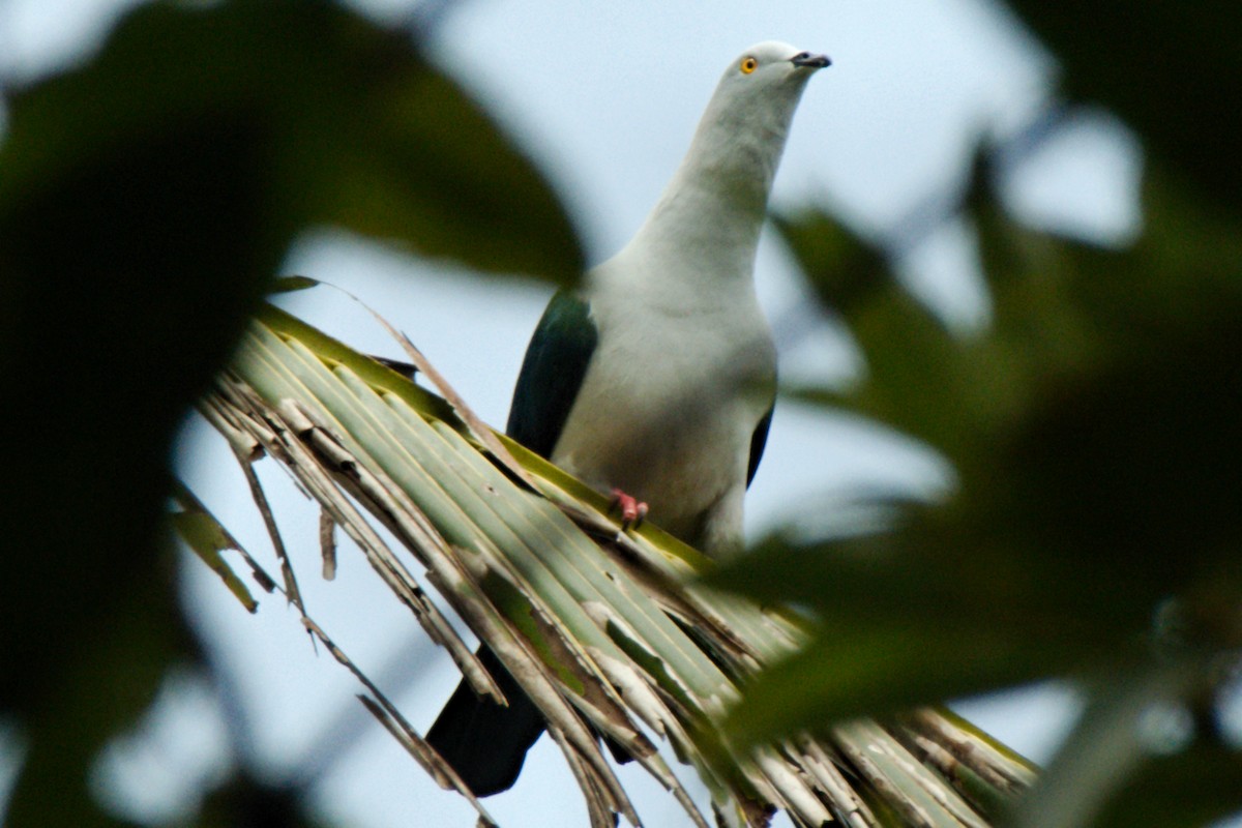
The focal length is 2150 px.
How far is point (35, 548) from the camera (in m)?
0.46
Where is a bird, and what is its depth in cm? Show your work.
Pixel: (657, 371)
Edges: (483, 792), (788, 48)
Span in the image = √((788 - 483)² + (792 - 48)²) = 804 px
Actual span ≈ 39.0 cm
Depth = focal length · actual span / span in the image = 2150 · 39.0 / 804 = 104.3 cm
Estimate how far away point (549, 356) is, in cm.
107.4
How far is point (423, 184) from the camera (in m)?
0.47
